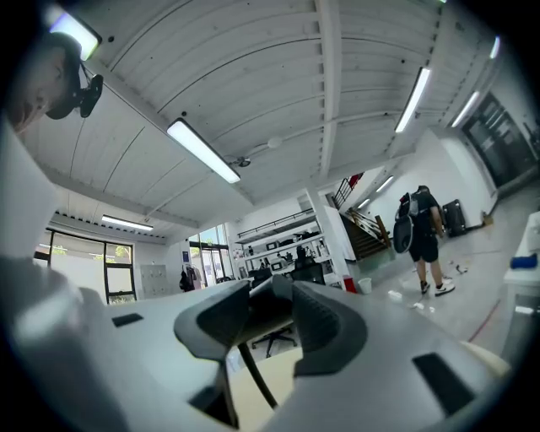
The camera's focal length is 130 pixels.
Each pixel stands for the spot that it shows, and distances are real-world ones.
Input: How much is the distance from point (305,106) to point (190,118)? Answer in a sentence.
Output: Going straight from point (305,106) to point (190,118) covers 1.39 meters.
Input: what depth is point (177,279) at
Answer in a sentence.
Output: Point (177,279) is at a depth of 3.63 meters.
Input: How much distance lies between point (294,173) and point (177,279), point to point? Answer in a sentence.
Output: Point (294,173) and point (177,279) sit about 5.03 meters from each other.
Input: Would you say point (337,116) or point (319,153) is farther from the camera? Answer in a sentence.
Output: From the camera's viewpoint, the farther of point (337,116) and point (319,153) is point (319,153).
Input: Tell me which of point (205,138) and point (294,173) is more distant from the lens. Answer in a sentence.
Output: Comparing point (294,173) and point (205,138), the more distant object is point (294,173).
Input: Tell me the distance between the camera and point (305,106). Answer in a sentence.
Output: Point (305,106) sits 1.28 meters from the camera.
Input: How far from the camera would you say point (190,118) is? Answer in a sentence.
Output: Point (190,118) lies at roughly 1.05 meters from the camera.
